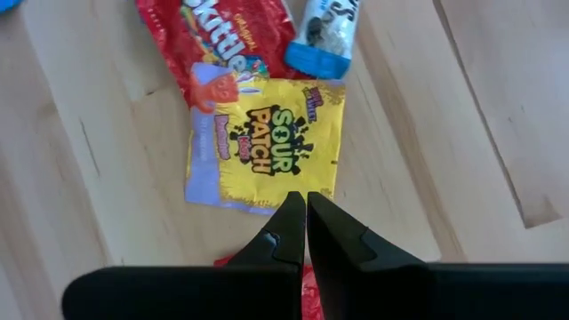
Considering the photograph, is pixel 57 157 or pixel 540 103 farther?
pixel 57 157

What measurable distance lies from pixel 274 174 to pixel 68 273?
142 mm

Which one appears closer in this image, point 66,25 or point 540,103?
point 540,103

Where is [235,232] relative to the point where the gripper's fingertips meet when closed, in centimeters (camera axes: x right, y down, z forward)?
(-3.7, 2.3, 5.3)

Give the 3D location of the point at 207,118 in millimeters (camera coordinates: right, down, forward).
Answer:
(-39, -21, 150)

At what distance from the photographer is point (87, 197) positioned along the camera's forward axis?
0.561ft

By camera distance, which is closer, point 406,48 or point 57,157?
point 406,48

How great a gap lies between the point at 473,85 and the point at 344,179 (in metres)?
0.081

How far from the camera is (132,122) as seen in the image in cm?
16.7

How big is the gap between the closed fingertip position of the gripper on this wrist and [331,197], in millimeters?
42

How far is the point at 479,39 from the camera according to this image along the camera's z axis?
0.146 meters

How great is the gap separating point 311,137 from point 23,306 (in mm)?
205

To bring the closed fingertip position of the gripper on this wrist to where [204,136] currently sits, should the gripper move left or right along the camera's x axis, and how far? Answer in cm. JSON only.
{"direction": "left", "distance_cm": 5.2}

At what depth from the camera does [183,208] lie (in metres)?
0.165

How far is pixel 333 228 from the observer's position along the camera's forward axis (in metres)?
0.075

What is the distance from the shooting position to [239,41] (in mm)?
150

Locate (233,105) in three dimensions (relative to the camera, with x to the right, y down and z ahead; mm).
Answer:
(-25, -27, 149)

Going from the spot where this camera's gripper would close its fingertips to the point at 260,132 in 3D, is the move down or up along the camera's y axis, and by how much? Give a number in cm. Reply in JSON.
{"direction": "up", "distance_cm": 3.2}

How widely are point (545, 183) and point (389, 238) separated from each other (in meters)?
0.082

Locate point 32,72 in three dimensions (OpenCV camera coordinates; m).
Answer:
(-0.152, -0.052, 0.173)

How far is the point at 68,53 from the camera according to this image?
171 mm

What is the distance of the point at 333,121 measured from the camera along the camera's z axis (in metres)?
0.142

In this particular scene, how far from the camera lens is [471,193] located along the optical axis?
5.81 inches

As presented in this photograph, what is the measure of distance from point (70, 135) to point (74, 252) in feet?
0.233

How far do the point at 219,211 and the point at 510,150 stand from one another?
6.16 inches
